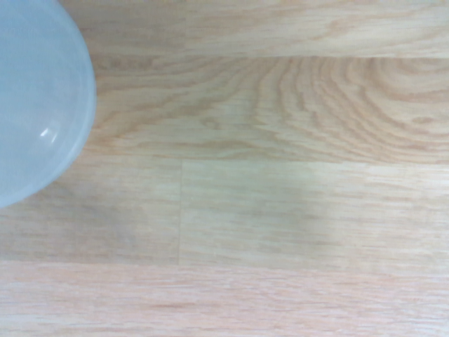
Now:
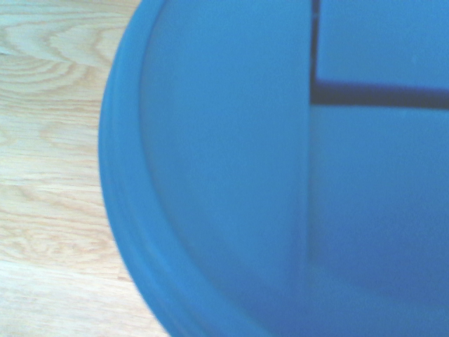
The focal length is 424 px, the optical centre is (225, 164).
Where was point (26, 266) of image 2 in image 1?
out of view
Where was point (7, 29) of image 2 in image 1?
out of view
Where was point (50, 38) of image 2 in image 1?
out of view
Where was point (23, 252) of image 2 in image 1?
out of view
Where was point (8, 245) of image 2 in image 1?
out of view
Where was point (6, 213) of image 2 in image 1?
out of view
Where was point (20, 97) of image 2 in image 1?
out of view
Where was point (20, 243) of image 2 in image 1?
out of view
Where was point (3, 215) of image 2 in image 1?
out of view
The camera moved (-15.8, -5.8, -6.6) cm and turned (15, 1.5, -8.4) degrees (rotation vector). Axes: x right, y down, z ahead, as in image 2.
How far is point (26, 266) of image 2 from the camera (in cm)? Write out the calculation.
In image 1: out of view, so can't triangulate
Depth ≈ 29.3 cm
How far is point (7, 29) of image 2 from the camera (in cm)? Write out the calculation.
In image 1: out of view, so can't triangulate
Depth ≈ 35.4 cm
